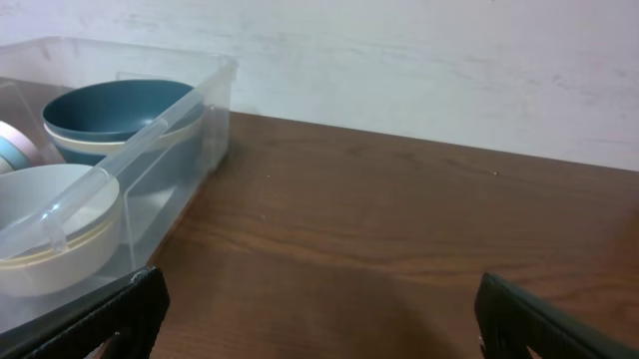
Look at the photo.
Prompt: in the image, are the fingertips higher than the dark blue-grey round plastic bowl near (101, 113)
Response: No

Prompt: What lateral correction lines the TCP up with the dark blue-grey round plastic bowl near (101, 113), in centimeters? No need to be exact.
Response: Left by 27 cm

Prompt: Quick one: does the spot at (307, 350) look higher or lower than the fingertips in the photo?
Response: Lower

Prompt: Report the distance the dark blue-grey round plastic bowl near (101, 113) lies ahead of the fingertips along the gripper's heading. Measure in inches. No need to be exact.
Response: Approximately 13 in

